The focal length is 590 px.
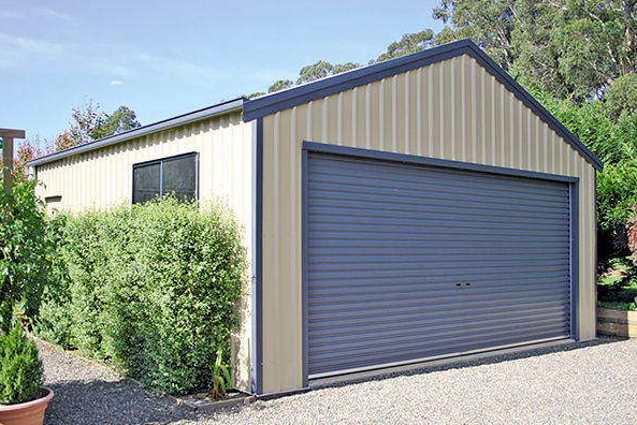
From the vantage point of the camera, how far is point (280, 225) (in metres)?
6.35

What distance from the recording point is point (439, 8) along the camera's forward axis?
37406 mm

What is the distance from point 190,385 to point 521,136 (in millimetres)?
6359

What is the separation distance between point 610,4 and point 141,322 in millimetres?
32889

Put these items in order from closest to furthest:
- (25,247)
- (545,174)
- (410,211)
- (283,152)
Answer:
(25,247), (283,152), (410,211), (545,174)

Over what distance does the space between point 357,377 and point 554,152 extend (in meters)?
5.39

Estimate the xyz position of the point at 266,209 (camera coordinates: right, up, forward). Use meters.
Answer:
(-0.55, 0.03, 6.24)

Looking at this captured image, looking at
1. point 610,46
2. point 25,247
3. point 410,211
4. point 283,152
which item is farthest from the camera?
point 610,46

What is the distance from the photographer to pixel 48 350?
8.73m

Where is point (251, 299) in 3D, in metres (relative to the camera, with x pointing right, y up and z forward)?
(-0.69, -0.91, 6.13)

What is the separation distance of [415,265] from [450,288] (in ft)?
2.57

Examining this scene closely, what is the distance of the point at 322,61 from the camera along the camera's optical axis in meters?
44.2

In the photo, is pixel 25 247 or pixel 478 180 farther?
pixel 478 180

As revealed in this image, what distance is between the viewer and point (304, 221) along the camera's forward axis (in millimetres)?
6566

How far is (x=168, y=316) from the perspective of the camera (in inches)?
238

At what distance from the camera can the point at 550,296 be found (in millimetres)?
9696

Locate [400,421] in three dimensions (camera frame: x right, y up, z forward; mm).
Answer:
(747, -1912, 5384)

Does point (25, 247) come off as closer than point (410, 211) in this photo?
Yes

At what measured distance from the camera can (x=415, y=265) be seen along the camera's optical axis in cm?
780

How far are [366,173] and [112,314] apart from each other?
3511mm

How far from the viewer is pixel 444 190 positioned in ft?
27.0

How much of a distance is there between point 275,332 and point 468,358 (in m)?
3.40

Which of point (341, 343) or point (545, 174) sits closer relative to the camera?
point (341, 343)
